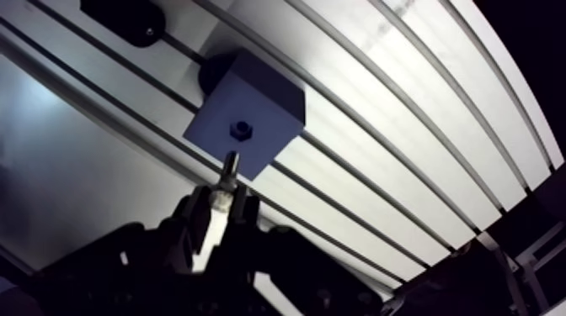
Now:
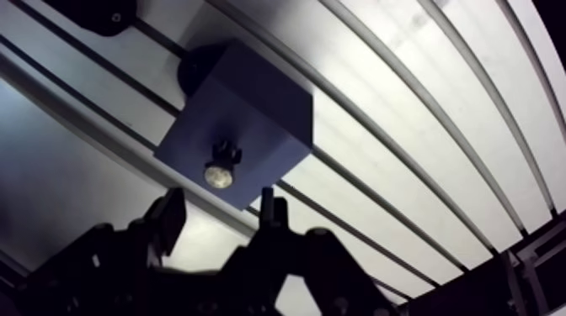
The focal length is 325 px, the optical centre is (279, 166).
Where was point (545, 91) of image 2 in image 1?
[499, 78]
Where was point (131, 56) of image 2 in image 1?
[160, 64]
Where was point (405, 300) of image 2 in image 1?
[400, 283]
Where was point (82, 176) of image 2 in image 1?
[110, 170]
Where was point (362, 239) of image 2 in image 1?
[354, 220]
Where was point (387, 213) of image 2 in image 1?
[374, 192]
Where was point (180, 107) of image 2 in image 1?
[199, 106]
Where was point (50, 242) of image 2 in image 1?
[70, 240]
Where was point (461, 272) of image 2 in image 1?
[449, 252]
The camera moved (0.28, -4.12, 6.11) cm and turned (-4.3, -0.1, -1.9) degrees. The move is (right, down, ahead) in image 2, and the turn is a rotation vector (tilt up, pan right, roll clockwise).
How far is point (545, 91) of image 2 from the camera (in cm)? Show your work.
In image 1: (499, 78)
Lens distortion: too large to triangulate
Depth ≈ 21.0 cm
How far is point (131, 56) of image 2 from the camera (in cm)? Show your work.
In image 1: (160, 64)
Lens distortion: too large to triangulate
Depth ≈ 23.1 cm
